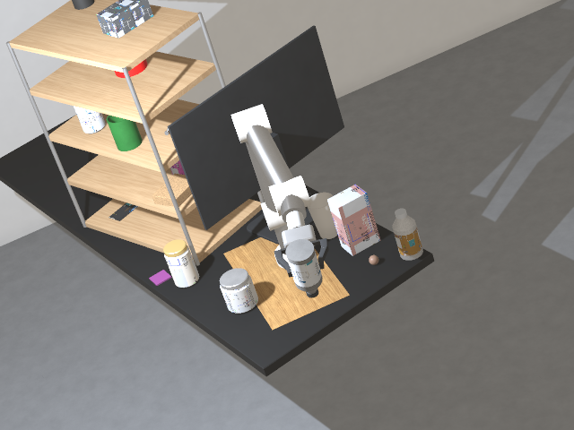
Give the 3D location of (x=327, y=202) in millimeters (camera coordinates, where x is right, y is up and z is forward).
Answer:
(113, 36, 4103)

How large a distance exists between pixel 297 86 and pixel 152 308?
5.716 ft

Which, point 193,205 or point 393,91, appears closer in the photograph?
point 193,205

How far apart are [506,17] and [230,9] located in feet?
4.356

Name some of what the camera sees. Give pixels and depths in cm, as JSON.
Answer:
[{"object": "box", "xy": [124, 16], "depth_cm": 397.5}, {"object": "monitor", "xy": [291, 116], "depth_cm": 413.7}]

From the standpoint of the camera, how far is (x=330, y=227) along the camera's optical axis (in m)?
4.083

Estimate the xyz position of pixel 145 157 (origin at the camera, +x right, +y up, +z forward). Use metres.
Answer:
(-0.388, 0.159, 4.070)

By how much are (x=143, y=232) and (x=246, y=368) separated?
984mm

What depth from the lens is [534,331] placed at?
16.165ft

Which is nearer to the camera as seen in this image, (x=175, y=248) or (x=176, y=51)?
(x=175, y=248)

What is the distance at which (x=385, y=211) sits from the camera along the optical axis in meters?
5.731

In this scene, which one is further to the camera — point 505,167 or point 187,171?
point 505,167

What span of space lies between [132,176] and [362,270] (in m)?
0.802

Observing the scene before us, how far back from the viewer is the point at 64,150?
16.204 feet

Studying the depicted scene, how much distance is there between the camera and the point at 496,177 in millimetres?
5719

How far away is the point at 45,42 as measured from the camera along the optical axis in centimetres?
408.9

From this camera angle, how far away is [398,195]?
5.797m

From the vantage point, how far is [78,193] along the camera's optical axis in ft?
15.370
